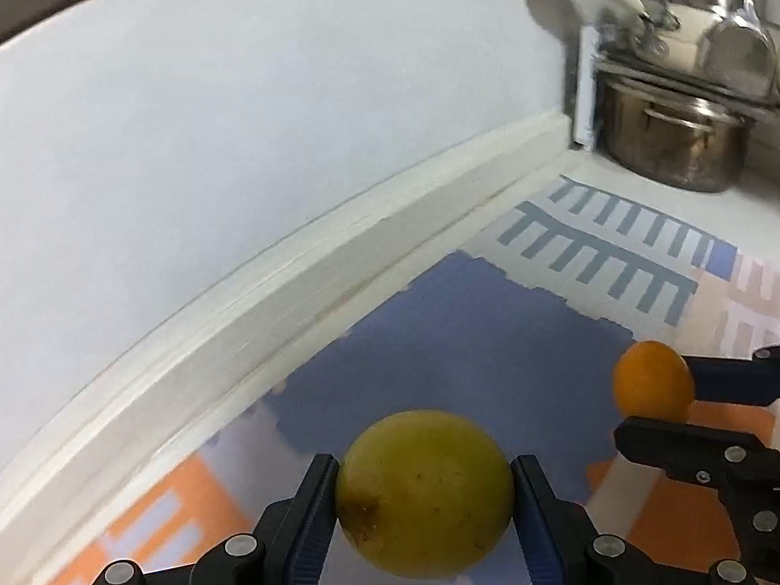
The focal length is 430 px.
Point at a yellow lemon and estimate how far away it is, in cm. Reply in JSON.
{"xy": [429, 481], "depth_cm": 9.9}
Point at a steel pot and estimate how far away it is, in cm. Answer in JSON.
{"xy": [674, 138], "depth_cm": 36.7}
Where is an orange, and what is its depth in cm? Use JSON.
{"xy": [652, 378], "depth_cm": 14.3}
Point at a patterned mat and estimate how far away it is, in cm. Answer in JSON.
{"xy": [499, 327], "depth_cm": 27.8}
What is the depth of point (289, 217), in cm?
25.8
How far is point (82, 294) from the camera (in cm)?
17.0
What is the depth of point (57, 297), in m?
0.158
